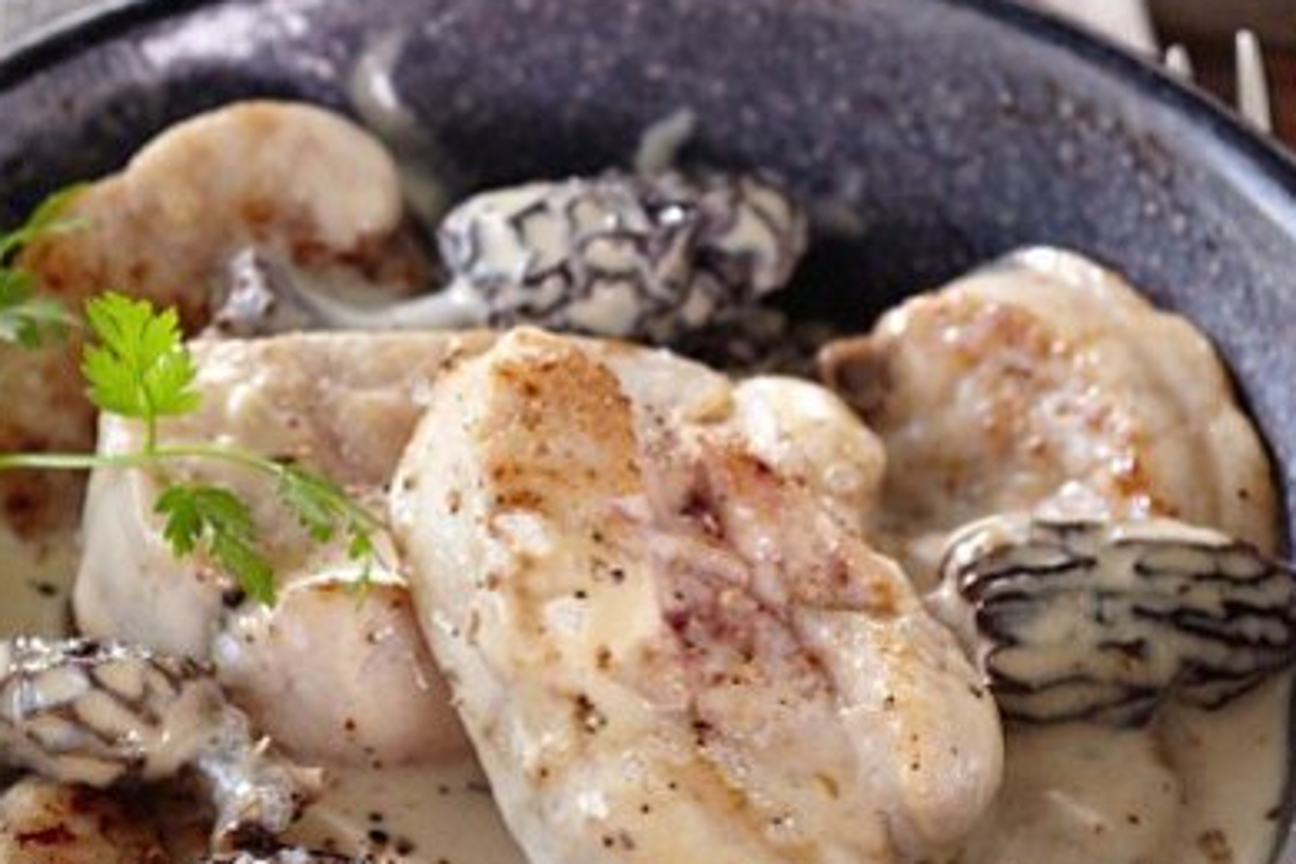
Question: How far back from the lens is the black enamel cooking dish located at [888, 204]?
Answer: approximately 63.3 cm

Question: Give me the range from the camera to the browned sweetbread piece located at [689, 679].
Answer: approximately 55.7 cm

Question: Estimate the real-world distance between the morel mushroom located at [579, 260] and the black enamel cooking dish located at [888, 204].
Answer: approximately 3.9 cm

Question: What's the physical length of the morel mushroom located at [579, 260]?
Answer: approximately 5.2 cm

